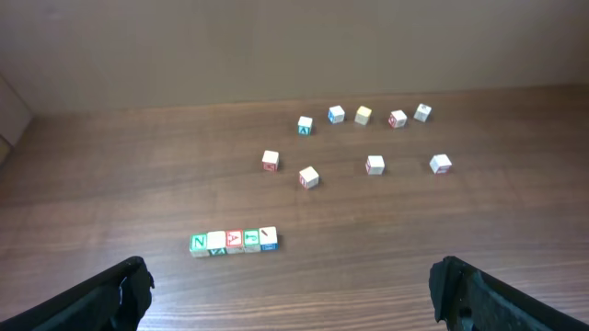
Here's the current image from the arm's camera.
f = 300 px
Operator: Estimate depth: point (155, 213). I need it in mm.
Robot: Maybe 580 millimetres.
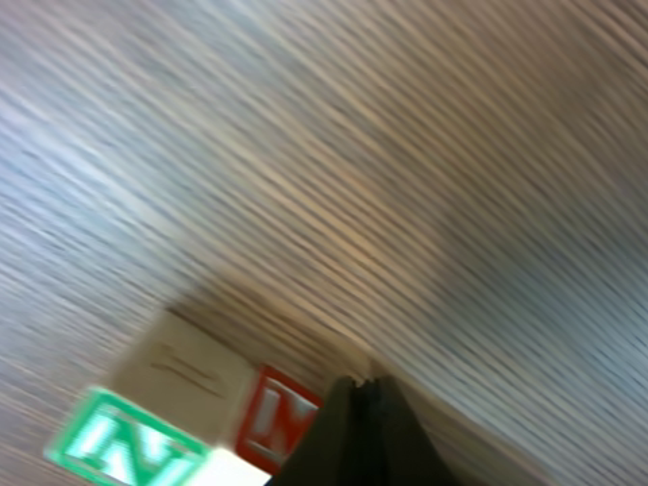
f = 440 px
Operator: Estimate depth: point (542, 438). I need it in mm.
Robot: Maybe 125 millimetres.
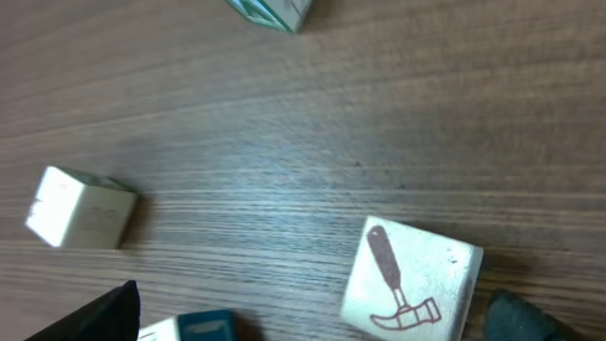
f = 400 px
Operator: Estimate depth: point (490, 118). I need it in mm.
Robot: Maybe 130 millimetres.
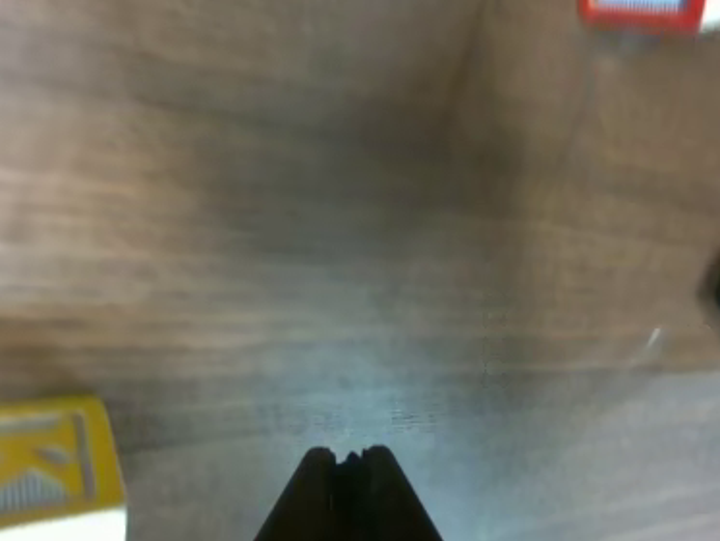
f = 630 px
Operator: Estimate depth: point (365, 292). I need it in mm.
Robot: Maybe 138 millimetres.
